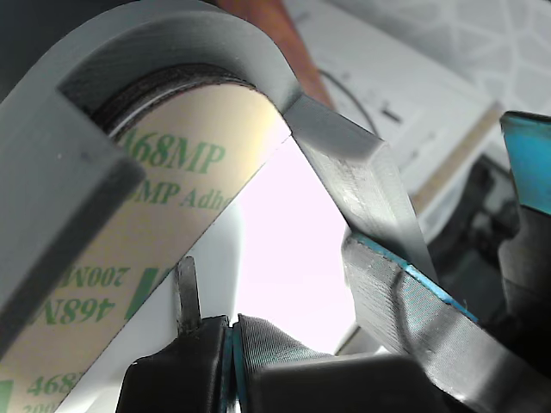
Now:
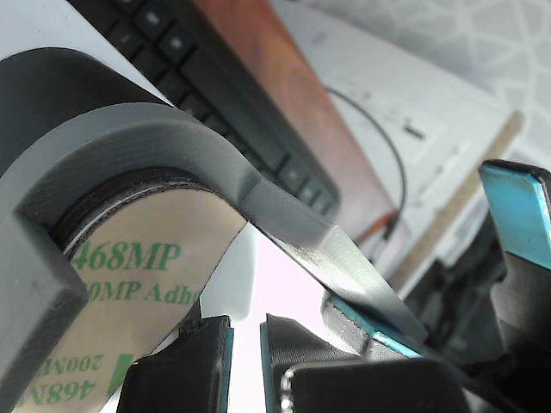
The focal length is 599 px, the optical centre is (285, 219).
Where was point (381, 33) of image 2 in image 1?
[364, 16]
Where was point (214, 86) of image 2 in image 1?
hidden
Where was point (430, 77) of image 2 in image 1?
[411, 62]
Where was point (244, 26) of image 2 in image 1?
out of view
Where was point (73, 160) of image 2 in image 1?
[127, 40]
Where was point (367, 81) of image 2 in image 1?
[347, 62]
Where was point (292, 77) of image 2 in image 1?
[282, 46]
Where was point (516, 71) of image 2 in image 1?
[498, 63]
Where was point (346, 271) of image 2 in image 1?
[386, 195]
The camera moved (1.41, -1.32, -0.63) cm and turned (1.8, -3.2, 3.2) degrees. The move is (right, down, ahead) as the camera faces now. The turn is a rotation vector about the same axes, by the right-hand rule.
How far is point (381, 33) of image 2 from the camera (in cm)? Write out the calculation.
Same point in image 1: (364, 16)
Lens distortion: too large to triangulate
Estimated depth: about 206.5 cm
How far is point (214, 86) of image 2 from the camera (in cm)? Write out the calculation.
Same point in image 1: hidden, so can't triangulate
Estimated depth: about 52.4 cm
